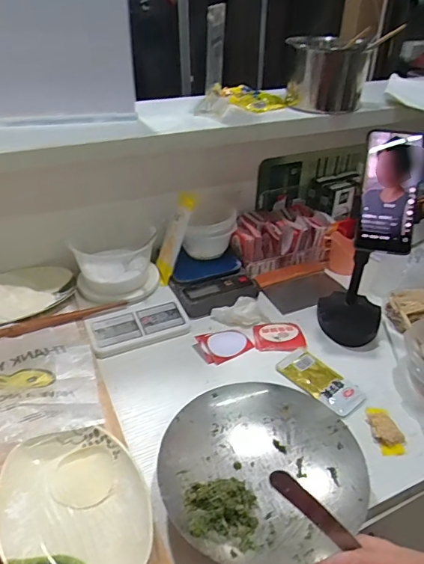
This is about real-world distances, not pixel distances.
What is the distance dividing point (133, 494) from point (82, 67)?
0.607 metres

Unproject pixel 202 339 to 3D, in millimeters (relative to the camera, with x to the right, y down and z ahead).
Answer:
(-14, 89, 684)

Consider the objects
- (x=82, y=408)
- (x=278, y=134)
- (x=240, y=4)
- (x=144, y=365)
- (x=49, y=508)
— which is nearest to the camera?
(x=49, y=508)

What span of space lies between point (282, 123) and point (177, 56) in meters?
1.583

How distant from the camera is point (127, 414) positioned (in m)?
0.603

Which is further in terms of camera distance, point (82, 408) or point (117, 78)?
point (117, 78)

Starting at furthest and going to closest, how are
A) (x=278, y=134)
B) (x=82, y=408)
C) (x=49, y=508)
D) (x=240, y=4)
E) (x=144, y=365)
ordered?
1. (x=240, y=4)
2. (x=278, y=134)
3. (x=144, y=365)
4. (x=82, y=408)
5. (x=49, y=508)

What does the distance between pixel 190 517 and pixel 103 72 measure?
630mm

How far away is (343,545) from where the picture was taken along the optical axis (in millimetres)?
376

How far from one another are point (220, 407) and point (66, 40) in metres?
0.578

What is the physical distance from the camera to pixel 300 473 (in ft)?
1.684

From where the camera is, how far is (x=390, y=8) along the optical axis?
1.891m

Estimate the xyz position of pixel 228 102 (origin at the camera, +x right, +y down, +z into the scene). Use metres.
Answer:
(0.031, -0.327, 0.808)

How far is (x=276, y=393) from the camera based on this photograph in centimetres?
57.4

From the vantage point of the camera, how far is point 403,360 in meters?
0.676

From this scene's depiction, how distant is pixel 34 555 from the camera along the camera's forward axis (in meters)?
0.409

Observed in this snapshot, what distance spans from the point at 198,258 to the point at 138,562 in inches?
20.59

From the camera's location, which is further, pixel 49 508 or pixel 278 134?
pixel 278 134

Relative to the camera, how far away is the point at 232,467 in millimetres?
519

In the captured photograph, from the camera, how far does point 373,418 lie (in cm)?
58.1

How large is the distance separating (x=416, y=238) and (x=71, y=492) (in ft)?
2.871

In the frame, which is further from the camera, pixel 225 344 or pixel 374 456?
pixel 225 344

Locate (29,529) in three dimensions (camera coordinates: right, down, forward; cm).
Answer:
(-17.6, 23.9, 43.0)
